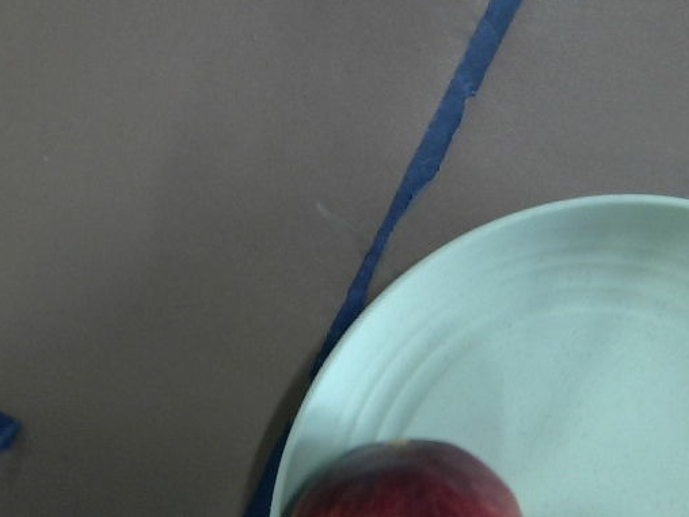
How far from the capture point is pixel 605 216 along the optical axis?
0.663 ft

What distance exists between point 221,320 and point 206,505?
0.067 metres

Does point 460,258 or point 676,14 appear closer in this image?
point 460,258

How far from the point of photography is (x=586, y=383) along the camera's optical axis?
228 mm

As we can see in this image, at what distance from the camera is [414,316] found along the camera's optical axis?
0.208 meters

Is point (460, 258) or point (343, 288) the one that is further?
point (343, 288)

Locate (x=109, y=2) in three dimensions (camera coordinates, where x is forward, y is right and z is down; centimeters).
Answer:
(22.2, -8.4, -9.2)

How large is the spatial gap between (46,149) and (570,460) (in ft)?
0.718

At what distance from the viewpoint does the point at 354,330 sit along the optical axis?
195 mm

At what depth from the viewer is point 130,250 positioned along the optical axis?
8.87 inches

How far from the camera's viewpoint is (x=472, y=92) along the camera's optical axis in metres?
0.227

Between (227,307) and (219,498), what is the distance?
0.227ft

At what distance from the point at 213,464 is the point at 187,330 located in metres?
0.049

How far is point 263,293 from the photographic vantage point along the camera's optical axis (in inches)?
8.96

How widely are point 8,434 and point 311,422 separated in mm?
113

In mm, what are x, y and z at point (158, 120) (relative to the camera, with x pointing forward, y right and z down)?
(224, -67, -50)

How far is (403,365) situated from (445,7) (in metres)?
0.130

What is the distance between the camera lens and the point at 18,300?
0.737 feet

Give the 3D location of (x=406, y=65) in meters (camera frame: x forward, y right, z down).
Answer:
(0.226, 0.022, -0.070)

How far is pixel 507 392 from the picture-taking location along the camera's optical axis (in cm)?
22.6
